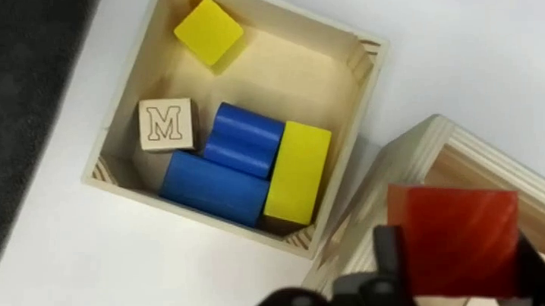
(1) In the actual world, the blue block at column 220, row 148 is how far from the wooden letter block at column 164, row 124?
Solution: 36 millimeters
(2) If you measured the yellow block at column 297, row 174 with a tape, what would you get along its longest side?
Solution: 59 millimeters
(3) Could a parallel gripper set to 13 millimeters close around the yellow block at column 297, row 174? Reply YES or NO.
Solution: NO
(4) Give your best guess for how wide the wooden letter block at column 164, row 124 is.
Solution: 32 millimeters
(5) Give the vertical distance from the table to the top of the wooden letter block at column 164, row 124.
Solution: 31 millimeters
